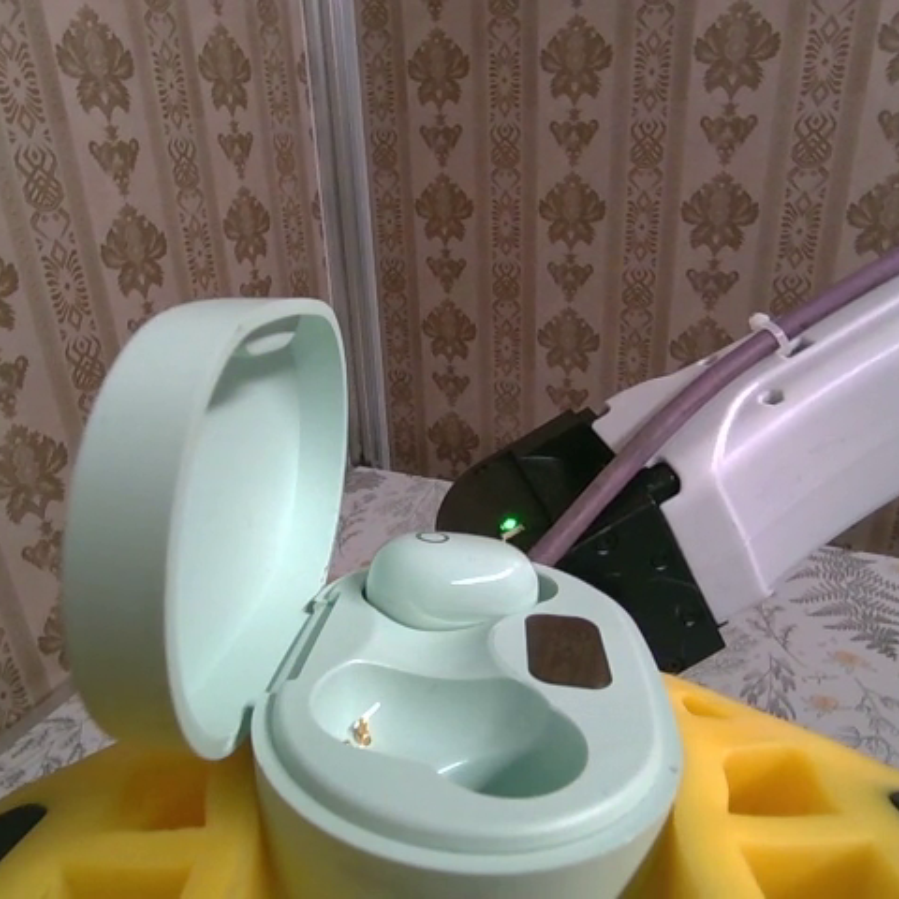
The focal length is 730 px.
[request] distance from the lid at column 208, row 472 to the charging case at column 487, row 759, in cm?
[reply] 3.9 centimeters or so.
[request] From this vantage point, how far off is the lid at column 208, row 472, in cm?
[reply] I'd estimate 7.5 centimeters.
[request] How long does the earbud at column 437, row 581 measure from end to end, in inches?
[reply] I'd say 0.8 inches.
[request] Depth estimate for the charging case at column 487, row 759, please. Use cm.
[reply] Looks like 6.6 centimeters.
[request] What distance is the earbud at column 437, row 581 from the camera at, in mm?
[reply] The depth is 81 millimeters.
